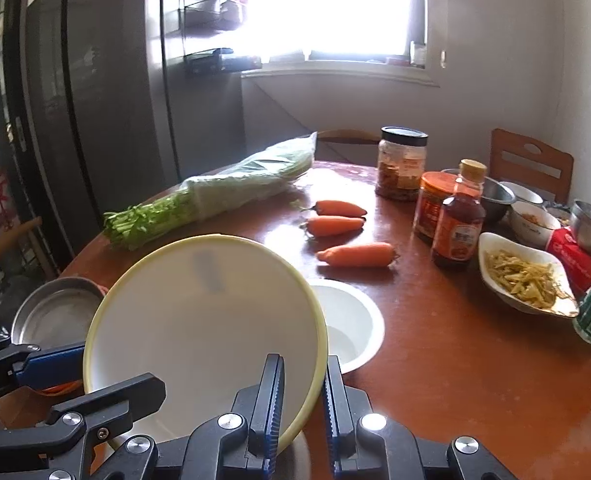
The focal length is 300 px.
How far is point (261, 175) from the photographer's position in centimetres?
52.8

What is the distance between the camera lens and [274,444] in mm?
70

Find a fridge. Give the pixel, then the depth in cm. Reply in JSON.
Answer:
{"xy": [91, 123], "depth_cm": 91.5}

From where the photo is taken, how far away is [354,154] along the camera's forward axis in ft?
4.493

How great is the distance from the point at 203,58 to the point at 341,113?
688 millimetres

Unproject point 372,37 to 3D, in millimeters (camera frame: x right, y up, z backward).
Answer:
(348, 992, -1171)

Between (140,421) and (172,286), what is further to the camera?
(172,286)

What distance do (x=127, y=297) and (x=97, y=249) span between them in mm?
417

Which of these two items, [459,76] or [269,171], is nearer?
[269,171]

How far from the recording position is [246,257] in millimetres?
147

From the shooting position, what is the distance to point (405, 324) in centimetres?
30.4

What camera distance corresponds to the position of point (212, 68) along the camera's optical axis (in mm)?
916

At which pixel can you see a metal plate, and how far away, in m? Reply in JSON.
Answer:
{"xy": [52, 303], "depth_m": 0.285}

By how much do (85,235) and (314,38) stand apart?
59.01 inches

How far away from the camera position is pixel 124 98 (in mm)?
825

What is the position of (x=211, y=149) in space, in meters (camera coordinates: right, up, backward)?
(-0.355, 0.391, -1.206)

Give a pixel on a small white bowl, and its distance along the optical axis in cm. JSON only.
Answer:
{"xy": [354, 327], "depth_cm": 26.9}

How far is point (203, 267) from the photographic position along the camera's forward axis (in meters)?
0.154

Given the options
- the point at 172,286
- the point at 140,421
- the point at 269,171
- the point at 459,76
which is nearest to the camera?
the point at 140,421

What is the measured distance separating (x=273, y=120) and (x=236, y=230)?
110.5 cm

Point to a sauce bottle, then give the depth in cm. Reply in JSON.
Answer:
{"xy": [459, 225], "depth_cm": 34.7}
